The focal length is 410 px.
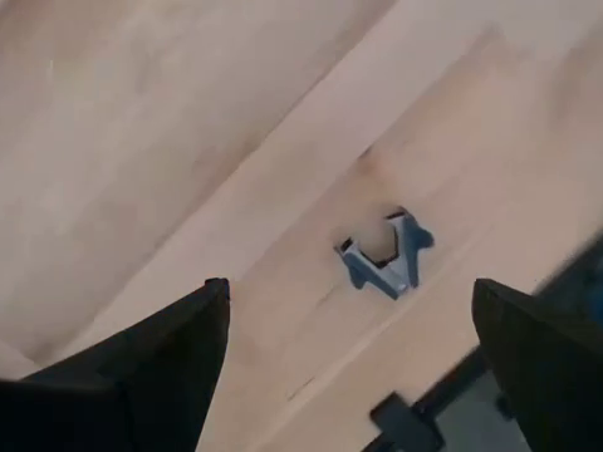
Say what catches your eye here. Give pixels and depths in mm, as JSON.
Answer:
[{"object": "small grey staple remover", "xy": [411, 249], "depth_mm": 227}]

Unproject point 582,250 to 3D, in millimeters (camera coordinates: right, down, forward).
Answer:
(179, 16, 250)

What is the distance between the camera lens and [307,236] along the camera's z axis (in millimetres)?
235

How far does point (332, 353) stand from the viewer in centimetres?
25.5

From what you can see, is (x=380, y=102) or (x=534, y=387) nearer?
(x=534, y=387)

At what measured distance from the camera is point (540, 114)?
0.747ft

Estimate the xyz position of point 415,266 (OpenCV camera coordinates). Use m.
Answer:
(0.066, 0.024, 0.232)

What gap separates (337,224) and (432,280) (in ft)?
0.232

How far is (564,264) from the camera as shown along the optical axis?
25.1cm

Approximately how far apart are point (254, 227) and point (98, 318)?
105mm

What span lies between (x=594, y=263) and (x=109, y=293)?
0.980ft

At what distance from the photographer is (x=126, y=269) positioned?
0.233 meters

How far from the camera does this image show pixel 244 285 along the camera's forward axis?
0.786 ft

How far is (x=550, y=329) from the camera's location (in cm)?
7.4

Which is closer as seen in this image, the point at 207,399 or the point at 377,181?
the point at 207,399

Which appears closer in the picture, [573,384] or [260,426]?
[573,384]

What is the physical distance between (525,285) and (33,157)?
295mm

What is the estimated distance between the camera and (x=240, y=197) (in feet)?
0.747
